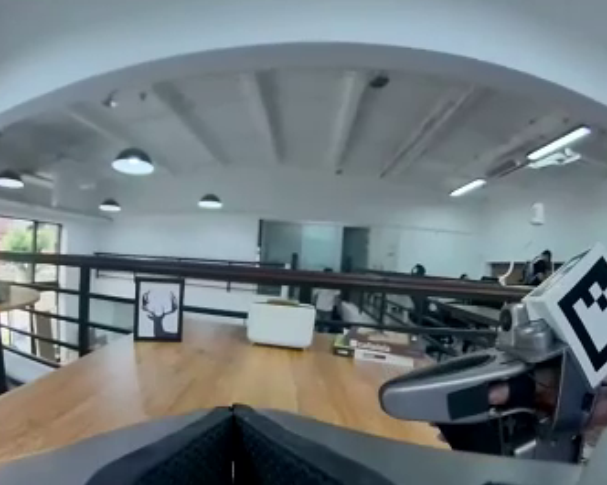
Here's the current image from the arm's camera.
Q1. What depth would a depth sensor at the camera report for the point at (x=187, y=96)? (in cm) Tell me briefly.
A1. I'd say 386 centimetres.

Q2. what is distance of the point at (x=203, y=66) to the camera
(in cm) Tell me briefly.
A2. Looks like 143 centimetres.

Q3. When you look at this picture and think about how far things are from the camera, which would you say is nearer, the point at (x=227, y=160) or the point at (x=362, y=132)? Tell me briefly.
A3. The point at (x=362, y=132) is closer to the camera.

